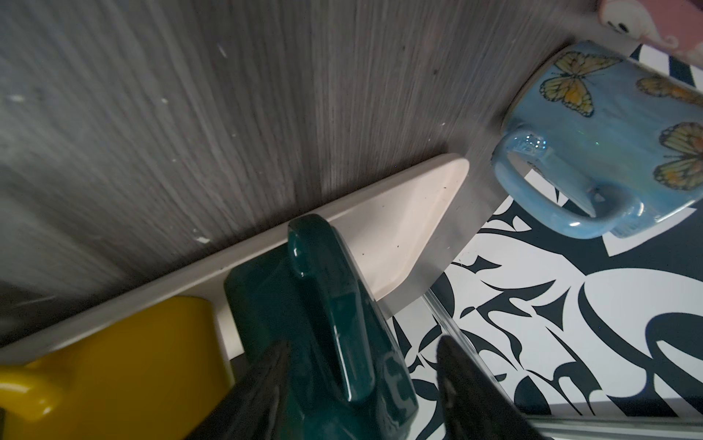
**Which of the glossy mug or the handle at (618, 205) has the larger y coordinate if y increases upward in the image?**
the glossy mug

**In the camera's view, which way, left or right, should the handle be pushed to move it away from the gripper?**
right

